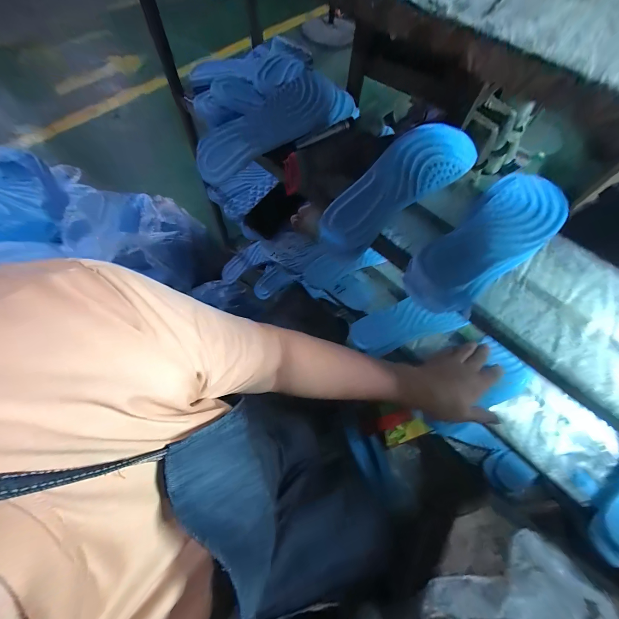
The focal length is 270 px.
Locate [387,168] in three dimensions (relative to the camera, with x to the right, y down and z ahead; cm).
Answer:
(9.6, -17.5, 32.9)

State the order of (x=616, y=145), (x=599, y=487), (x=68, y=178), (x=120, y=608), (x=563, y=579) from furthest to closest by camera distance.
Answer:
(x=616, y=145) → (x=68, y=178) → (x=599, y=487) → (x=563, y=579) → (x=120, y=608)

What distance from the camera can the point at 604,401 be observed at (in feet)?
0.87

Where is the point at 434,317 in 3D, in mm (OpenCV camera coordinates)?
(218, 14, 465)

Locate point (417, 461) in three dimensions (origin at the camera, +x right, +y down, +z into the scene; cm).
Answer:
(25.4, 35.9, 62.6)

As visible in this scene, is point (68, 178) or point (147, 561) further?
point (68, 178)

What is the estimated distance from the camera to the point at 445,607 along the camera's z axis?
317 mm

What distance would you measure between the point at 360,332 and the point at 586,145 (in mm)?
1792

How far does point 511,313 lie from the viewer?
31.3 cm

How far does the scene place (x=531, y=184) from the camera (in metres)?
0.35

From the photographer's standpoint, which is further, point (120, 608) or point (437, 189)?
point (437, 189)

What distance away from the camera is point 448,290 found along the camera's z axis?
28.0cm

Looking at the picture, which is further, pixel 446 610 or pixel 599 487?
pixel 599 487

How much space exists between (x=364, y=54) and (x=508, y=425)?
23.77 inches

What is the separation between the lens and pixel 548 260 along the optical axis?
346 millimetres

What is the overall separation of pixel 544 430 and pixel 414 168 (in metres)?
0.47

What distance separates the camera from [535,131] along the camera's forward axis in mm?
1390

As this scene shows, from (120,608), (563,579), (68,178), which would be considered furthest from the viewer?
(68,178)

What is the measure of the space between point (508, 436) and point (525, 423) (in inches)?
1.47

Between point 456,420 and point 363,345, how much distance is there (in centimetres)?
17.0

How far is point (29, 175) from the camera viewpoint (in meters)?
0.79

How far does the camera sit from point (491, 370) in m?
0.41

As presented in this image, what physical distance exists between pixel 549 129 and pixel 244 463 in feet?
6.57
